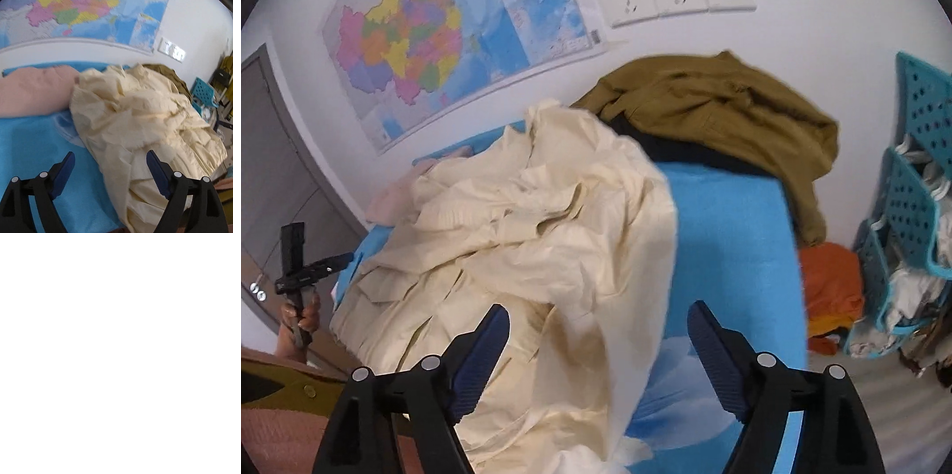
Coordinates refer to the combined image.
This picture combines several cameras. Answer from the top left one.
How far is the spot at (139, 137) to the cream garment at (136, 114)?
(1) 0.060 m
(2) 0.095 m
1
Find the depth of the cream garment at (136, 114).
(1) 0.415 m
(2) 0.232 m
2
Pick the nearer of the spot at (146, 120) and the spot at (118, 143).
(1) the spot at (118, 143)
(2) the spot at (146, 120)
1
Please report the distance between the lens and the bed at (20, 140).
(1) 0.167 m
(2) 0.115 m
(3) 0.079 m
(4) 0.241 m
1
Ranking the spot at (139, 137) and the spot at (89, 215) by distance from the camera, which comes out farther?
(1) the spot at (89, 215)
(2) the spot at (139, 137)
2
